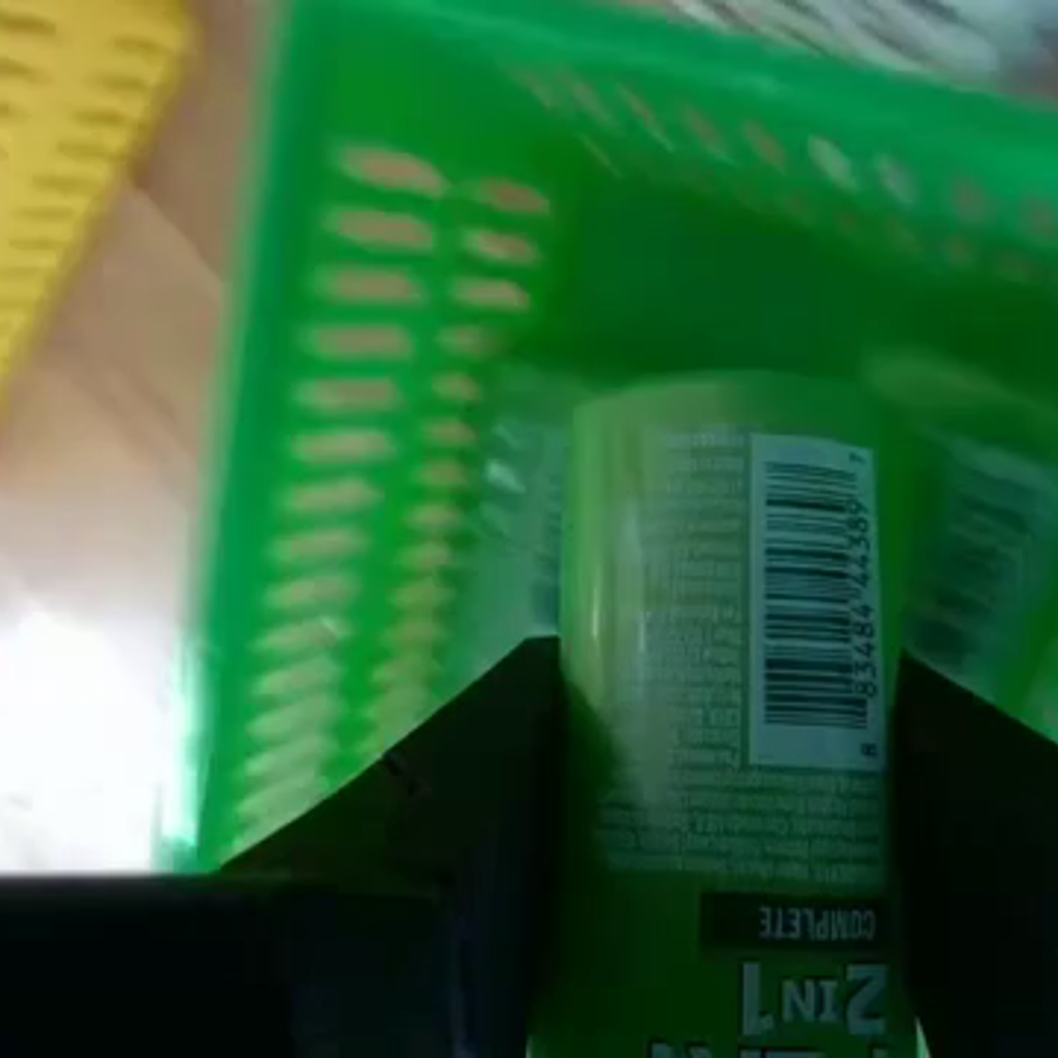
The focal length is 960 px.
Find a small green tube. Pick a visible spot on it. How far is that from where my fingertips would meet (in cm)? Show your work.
Where the fingertips would meet: pixel (714, 704), depth ~ 11.0 cm
Small green tube: pixel (727, 677), depth ~ 8.0 cm
Forward = object depth - fingertip depth = 8.0 - 11.0 = -3.0 cm
Right of the fingertips ~ -0.2 cm
Down from the fingertips ~ -0.7 cm
Total distance = sqrt(forward**2 + right**2 + down**2) = sqrt((-3.0)**2 + (-0.2)**2 + (-0.7)**2) = 3.1 cm
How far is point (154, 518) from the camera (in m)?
0.192
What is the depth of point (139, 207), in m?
0.175
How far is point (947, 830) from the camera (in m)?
0.077
